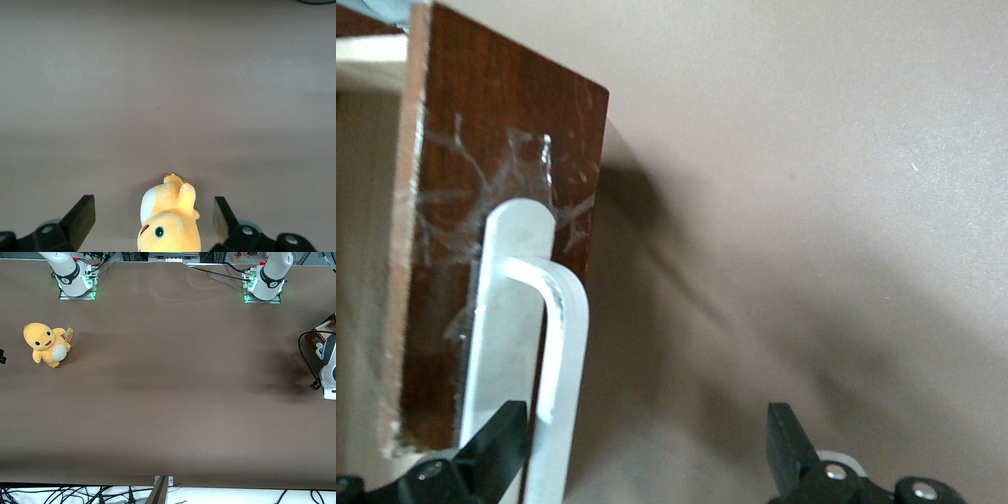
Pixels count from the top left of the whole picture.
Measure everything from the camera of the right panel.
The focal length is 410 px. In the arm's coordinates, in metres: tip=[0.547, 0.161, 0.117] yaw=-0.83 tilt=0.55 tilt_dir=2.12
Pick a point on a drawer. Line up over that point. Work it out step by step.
Drawer: at (493, 210)
Where the gripper would land: (754, 323)
Gap right in the picture ~ -0.051 m
Gap up in the picture ~ 0.071 m
Picture right, in the arm's axes = (cos(yaw), sin(yaw)) = (cos(-0.83), sin(-0.83)) = (0.675, -0.738)
Picture up, in the arm's axes = (-sin(yaw), cos(yaw)) = (0.738, 0.675)
Move = gap right * picture right + gap up * picture up = -0.051 * (0.675, -0.738) + 0.071 * (0.738, 0.675) = (0.018, 0.086) m
New position = tip + move = (0.547, 0.161) + (0.018, 0.086) = (0.565, 0.247) m
Distance to move = sqrt(0.018**2 + 0.086**2) = 0.088 m
Lined up to begin with (within 0.02 m)? 0.088 >= 0.02, so no
